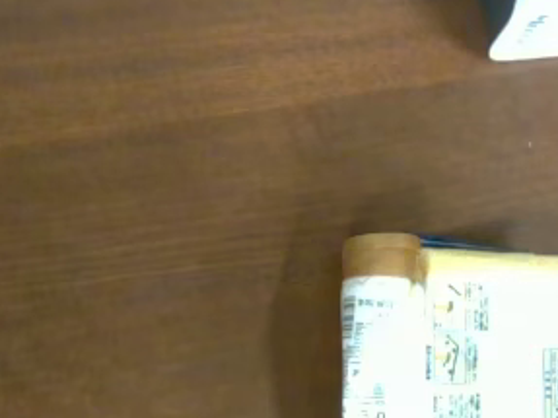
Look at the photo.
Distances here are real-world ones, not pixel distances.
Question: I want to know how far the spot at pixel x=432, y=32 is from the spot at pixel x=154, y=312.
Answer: 28.1 cm

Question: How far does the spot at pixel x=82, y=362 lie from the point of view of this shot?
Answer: 38.5 cm

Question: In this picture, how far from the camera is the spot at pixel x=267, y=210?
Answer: 42.7 cm

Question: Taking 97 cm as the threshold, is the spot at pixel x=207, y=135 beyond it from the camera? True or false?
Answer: false

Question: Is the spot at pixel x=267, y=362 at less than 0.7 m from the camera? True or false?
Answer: true

